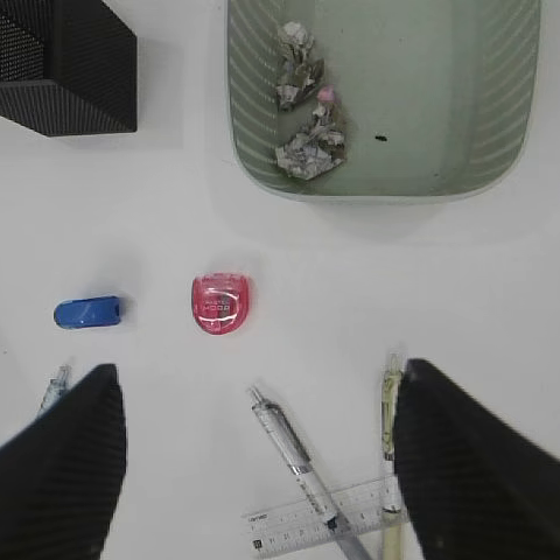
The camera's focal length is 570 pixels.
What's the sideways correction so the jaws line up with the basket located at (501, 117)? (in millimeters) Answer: Best guess: 142 mm right.
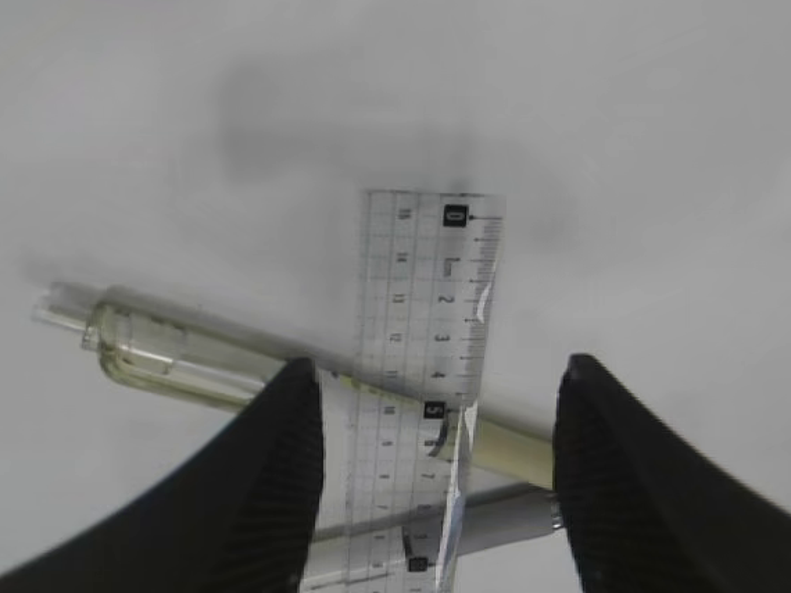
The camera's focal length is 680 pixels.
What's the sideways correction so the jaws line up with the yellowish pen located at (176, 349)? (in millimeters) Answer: Best guess: 57 mm left.
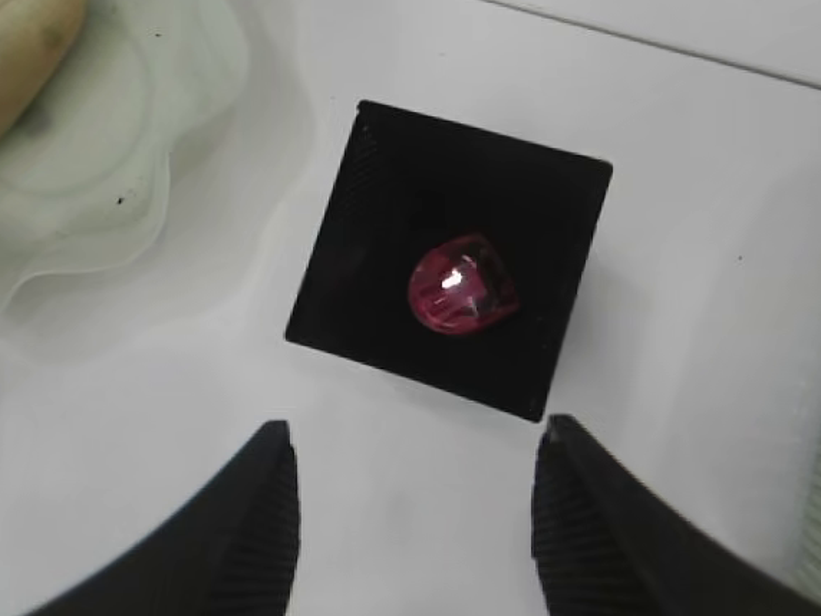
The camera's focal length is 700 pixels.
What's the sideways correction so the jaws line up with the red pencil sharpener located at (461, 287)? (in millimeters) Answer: Best guess: 20 mm right.
